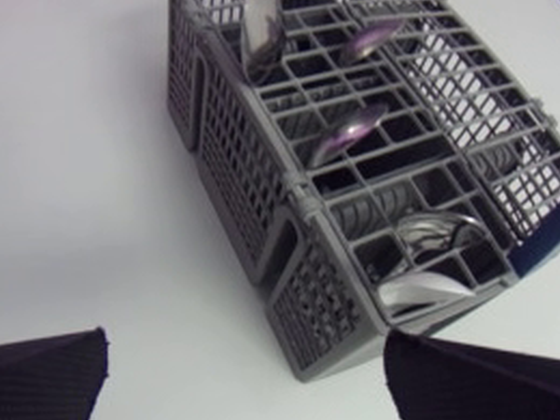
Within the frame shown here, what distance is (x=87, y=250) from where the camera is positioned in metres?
0.27

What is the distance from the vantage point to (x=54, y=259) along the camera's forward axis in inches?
10.33

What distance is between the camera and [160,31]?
14.65 inches

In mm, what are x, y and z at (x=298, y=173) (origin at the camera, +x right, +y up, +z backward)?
(7, 13, -175)

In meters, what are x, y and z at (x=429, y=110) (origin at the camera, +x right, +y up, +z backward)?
(0.065, 0.043, -0.204)

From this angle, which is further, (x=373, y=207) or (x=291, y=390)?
(x=291, y=390)

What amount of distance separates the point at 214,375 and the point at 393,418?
0.10 m

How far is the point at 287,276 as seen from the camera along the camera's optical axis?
0.728 ft

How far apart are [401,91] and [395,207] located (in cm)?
6.0

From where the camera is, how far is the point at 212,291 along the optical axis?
27.2 cm

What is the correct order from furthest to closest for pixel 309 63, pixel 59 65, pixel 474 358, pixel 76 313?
pixel 59 65
pixel 76 313
pixel 309 63
pixel 474 358

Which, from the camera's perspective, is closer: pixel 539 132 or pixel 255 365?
pixel 539 132

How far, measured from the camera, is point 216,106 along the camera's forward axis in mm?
240

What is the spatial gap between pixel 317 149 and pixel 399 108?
0.06m

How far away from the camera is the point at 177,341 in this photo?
25.4cm

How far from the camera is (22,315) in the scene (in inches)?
9.50

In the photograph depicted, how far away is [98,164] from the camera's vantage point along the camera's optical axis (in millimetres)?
299

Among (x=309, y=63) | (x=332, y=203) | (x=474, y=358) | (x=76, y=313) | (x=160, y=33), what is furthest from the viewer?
(x=160, y=33)

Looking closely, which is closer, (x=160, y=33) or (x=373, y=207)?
(x=373, y=207)

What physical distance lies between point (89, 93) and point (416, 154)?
240mm

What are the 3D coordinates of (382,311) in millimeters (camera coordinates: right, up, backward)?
(34, -33, -157)

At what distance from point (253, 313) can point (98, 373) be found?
17.7 cm

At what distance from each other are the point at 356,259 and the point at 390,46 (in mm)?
116
